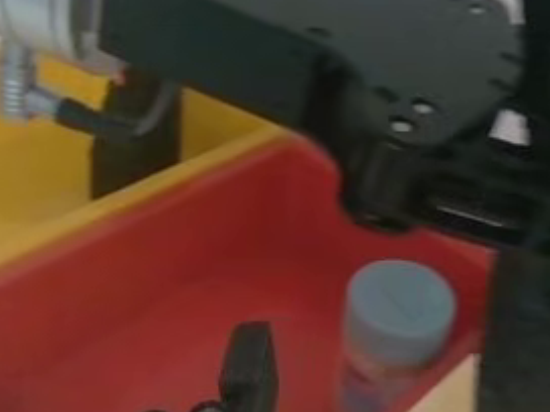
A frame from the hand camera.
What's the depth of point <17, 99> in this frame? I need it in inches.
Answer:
Estimated at 9.6 inches.
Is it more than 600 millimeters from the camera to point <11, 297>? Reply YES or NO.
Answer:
NO.
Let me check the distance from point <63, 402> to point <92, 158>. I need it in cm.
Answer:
Looks like 15.8 centimeters.
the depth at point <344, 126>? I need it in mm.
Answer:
It's about 170 millimeters away.
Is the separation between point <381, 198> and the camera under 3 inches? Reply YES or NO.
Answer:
NO.
